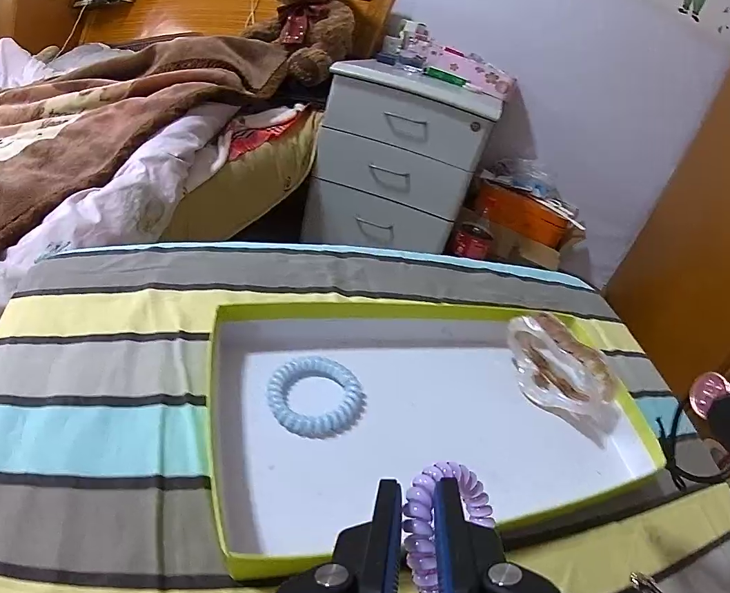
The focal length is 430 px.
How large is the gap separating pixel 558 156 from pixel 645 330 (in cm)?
63.6

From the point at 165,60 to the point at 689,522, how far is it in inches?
51.34

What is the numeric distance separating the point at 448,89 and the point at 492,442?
3.003ft

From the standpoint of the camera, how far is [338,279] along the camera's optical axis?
13.37 inches

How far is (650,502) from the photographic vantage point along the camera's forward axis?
0.735 feet

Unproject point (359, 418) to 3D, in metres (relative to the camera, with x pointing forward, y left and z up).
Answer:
(0.234, 0.004, -0.069)

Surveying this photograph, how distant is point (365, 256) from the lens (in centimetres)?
37.3

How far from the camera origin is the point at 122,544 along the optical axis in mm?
149

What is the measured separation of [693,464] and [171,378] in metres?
0.406

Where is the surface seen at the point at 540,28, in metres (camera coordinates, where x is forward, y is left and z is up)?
(1.072, -0.504, 0.887)

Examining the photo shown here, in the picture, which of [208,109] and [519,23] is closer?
[208,109]

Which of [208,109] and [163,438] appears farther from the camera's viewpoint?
[208,109]

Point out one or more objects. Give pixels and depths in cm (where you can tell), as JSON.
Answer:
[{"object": "small chain", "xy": [657, 589]}, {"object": "green-rimmed white tray", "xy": [352, 471], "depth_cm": 20.6}, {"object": "grey nightstand", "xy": [401, 162], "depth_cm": 98.4}, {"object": "striped tablecloth", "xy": [76, 446], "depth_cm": 18.1}, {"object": "light-blue spiral hair tie", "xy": [317, 396]}]

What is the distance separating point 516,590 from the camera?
63 mm

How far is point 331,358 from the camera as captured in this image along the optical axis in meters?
0.267

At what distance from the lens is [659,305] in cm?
94.7

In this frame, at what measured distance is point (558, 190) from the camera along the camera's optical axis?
4.316 feet

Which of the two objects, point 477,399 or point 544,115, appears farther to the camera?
point 544,115
